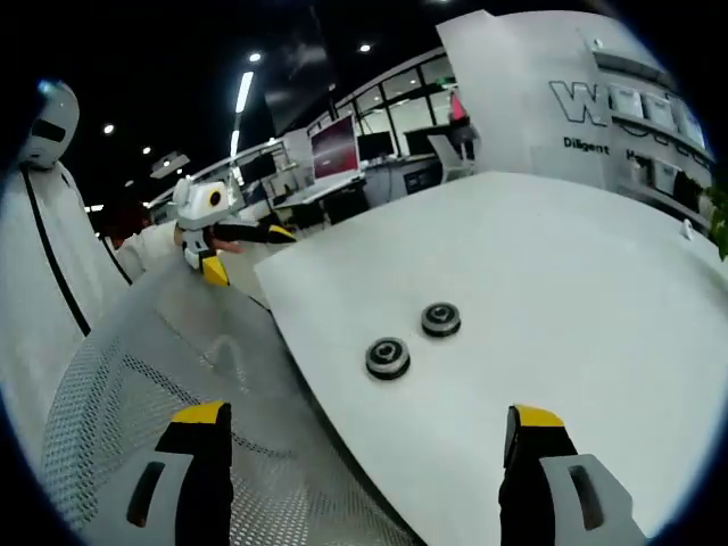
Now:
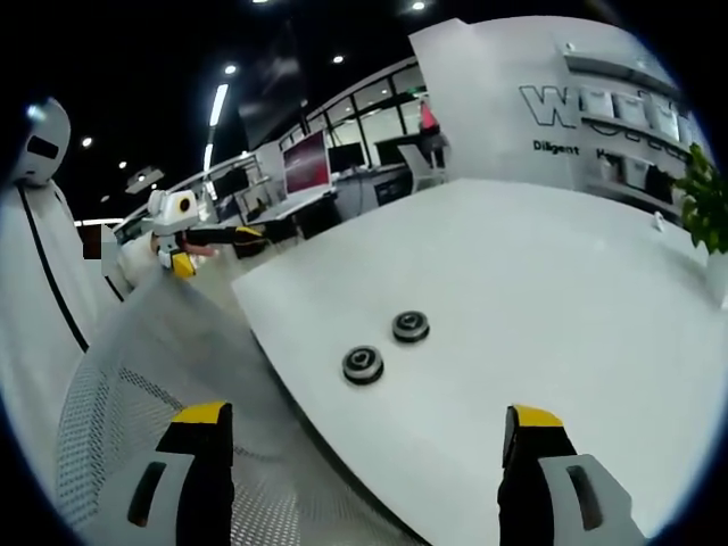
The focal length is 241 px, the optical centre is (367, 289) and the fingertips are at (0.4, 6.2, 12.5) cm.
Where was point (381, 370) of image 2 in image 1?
[407, 365]
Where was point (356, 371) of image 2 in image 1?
[380, 365]
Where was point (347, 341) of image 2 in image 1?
[372, 333]
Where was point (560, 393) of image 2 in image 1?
[581, 395]
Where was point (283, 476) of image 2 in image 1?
[292, 471]
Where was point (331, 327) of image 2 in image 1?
[357, 316]
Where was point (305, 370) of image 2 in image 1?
[326, 360]
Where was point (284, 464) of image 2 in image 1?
[294, 459]
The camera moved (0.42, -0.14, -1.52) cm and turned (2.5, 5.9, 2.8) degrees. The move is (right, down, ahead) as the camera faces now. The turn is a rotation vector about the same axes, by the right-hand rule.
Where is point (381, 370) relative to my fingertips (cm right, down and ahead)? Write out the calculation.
In image 1: (407, 365)
Lens distortion: small
Corrected for the turn = (407, 365) rotated by (-2.5, -5.9, -2.8) degrees = (386, 374)
Disparity in x = 386 - 381 = 5 px, too small to triangulate
Depth by eye ≈ 23.2 cm
Right of the camera ≈ 1.5 cm
Down from the camera ≈ 8.2 cm
From the fingertips = (right, down, depth) - fingertips = (1.5, 8.2, 23.2) - (0.4, 6.2, 12.5) = (1.1, 2.0, 10.7) cm
Between the fingers? no
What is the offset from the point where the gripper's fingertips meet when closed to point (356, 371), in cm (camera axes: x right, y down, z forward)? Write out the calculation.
In image 1: (380, 365)
Lens distortion: small
Corrected for the turn = (380, 365) rotated by (-2.5, -5.9, -2.8) degrees = (359, 377)
Disparity in y = 377 - 371 = 6 px, too small to triangulate
Depth by eye ≈ 22.7 cm
Right of the camera ≈ -1.0 cm
Down from the camera ≈ 8.1 cm
From the fingertips = (right, down, depth) - fingertips = (-1.0, 8.1, 22.7) - (0.4, 6.2, 12.5) = (-1.4, 1.9, 10.2) cm
Between the fingers? no
